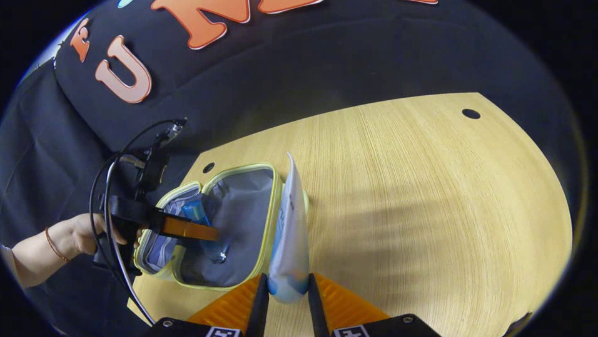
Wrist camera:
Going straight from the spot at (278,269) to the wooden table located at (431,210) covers twenty-nine centimetres.
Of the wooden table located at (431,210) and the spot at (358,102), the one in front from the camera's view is the wooden table located at (431,210).
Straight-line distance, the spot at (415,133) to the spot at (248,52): forty-seven centimetres.
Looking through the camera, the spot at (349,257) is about twenty-eight centimetres away.
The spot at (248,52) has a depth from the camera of forty-three centimetres.
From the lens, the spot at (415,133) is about forty-two centimetres away.
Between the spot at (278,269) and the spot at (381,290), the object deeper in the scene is the spot at (381,290).
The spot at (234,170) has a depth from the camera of forty-five centimetres.
